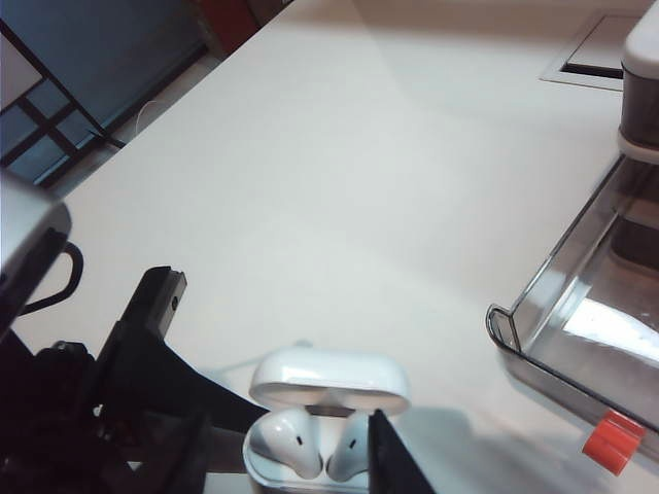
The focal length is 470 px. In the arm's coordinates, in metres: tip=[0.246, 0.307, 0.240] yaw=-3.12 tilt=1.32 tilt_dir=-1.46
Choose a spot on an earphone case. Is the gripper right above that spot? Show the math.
Earphone case: at (326, 427)
Spot straight below the gripper: (340, 475)
Gap right in the picture ≈ -0.005 m
Gap up in the picture ≈ 0.013 m
Picture right, in the arm's axes = (cos(yaw), sin(yaw)) = (cos(-3.12), sin(-3.12)) = (-1.000, -0.022)
Picture up, in the arm's axes = (-sin(yaw), cos(yaw)) = (0.022, -1.000)
Move = gap right × picture right + gap up × picture up = -0.005 × (-1.000, -0.022) + 0.013 × (0.022, -1.000) = (0.005, -0.013) m
Goal = tip + move = (0.246, 0.307) + (0.005, -0.013) = (0.251, 0.294) m
Length of the move = √(0.005² + (-0.013)²) = 0.014 m
Lined up (within 0.02 m)? 0.014 < 0.02, so yes
